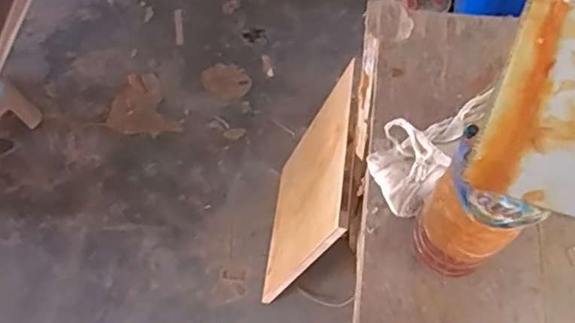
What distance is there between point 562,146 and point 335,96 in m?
0.951

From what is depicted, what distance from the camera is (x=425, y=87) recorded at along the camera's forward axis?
0.770 meters

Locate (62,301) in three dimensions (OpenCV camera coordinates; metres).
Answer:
(-0.549, 0.345, 1.453)

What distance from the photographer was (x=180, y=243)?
157.2cm

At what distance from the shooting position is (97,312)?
4.922 feet

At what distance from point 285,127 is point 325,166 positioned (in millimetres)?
512

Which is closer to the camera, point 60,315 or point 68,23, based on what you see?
point 60,315

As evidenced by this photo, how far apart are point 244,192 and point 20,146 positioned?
26.90 inches

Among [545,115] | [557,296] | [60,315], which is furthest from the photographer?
[60,315]

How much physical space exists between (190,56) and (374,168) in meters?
1.335

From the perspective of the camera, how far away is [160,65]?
6.189 feet

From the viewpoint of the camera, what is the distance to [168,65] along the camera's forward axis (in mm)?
1886

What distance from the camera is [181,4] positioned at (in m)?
2.031

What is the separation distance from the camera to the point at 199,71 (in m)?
1.869

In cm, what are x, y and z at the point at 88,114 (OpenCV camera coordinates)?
(-59.8, -14.0, 180.8)

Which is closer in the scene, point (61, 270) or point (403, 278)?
point (403, 278)

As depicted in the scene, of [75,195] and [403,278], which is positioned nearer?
[403,278]

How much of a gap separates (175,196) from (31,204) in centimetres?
40.5

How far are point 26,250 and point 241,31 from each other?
933 mm

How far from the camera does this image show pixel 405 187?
0.657 metres

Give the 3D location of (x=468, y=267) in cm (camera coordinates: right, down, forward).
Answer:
(18.3, 10.8, 58.3)

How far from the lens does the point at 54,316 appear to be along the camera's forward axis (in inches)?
56.67

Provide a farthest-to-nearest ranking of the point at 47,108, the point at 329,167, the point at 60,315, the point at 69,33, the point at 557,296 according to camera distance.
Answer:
1. the point at 69,33
2. the point at 47,108
3. the point at 60,315
4. the point at 329,167
5. the point at 557,296
